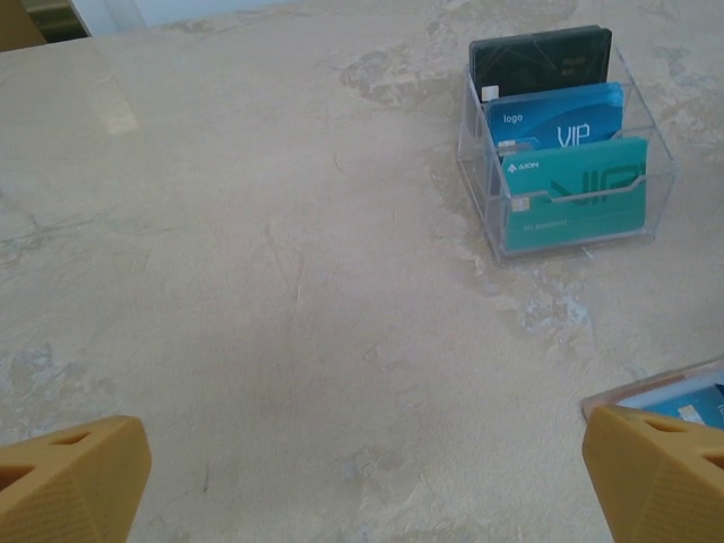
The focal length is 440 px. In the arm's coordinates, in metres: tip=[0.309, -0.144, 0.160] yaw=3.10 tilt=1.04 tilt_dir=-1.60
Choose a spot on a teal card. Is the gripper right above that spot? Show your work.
Teal card: at (551, 214)
Going straight down, the gripper lands at: (369, 501)
Offset right in the picture ≈ 0.111 m
Offset up in the picture ≈ 0.151 m
Picture right, in the arm's axes = (cos(yaw), sin(yaw)) = (cos(3.10), sin(3.10)) = (-0.999, 0.042)
Picture up, in the arm's axes = (-sin(yaw), cos(yaw)) = (-0.042, -0.999)
Move = offset right * picture right + offset up * picture up = 0.111 * (-0.999, 0.042) + 0.151 * (-0.042, -0.999) = (-0.117, -0.146) m
New position = tip + move = (0.309, -0.144) + (-0.117, -0.146) = (0.192, -0.290) m
Distance to move = sqrt((-0.117)^2 + (-0.146)^2) = 0.187 m
Lined up (within 0.02 m)? 0.187 >= 0.02, so no
